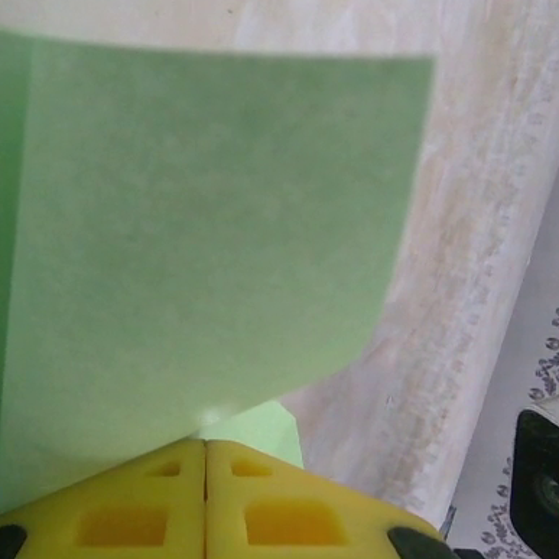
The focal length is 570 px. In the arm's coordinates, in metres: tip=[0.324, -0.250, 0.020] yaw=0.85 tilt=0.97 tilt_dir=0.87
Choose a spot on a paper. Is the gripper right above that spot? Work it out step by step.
Paper: at (197, 227)
Going straight down, the gripper lands at: (176, 452)
Gap right in the picture ≈ -0.004 m
Gap up in the picture ≈ 0.044 m
Picture right, in the arm's axes = (cos(yaw), sin(yaw)) = (cos(0.85), sin(0.85)) = (0.660, 0.751)
Picture up, in the arm's axes = (-sin(yaw), cos(yaw)) = (-0.751, 0.660)
Move = gap right × picture right + gap up × picture up = -0.004 × (0.660, 0.751) + 0.044 × (-0.751, 0.660) = (-0.036, 0.026) m
Target = tip + move = (0.324, -0.250) + (-0.036, 0.026) = (0.288, -0.224) m
Distance to move = √((-0.036)² + 0.026²) = 0.044 m
Lined up (within 0.02 m)? 0.044 ≥ 0.02, so no
